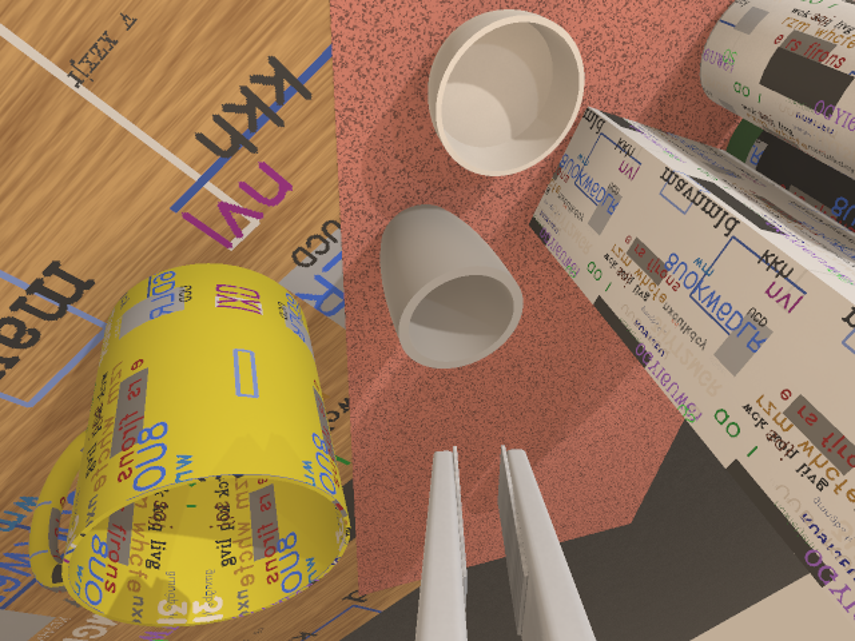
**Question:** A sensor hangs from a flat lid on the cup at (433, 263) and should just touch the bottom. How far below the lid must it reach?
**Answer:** 57mm

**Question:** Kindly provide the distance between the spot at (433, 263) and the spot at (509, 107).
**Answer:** 79mm

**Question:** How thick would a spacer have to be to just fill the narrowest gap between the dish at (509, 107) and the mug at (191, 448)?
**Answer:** 101mm

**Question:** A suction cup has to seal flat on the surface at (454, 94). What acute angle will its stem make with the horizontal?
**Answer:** 90°

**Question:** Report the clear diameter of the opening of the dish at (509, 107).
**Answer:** 57mm

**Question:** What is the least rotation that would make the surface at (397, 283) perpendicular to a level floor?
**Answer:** 2°

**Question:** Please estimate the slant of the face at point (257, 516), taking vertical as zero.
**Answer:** 0°

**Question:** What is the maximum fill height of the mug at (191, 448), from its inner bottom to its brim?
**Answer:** 112mm

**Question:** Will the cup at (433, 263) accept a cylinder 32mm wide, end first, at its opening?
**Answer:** yes

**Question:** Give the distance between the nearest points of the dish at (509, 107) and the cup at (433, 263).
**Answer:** 23mm

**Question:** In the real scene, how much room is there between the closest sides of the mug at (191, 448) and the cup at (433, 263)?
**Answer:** 41mm

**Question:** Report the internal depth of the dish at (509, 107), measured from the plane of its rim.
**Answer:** 19mm

